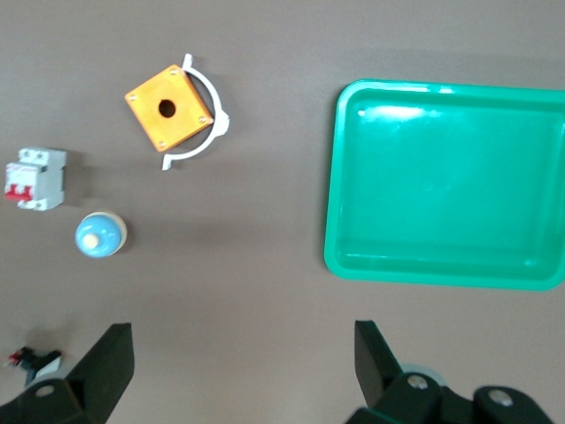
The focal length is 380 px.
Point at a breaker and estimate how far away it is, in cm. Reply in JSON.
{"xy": [35, 179], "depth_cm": 45.9}
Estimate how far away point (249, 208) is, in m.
0.529
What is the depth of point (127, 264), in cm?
55.1
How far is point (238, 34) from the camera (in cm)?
48.5
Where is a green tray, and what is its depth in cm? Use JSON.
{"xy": [454, 191], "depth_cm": 51.2}
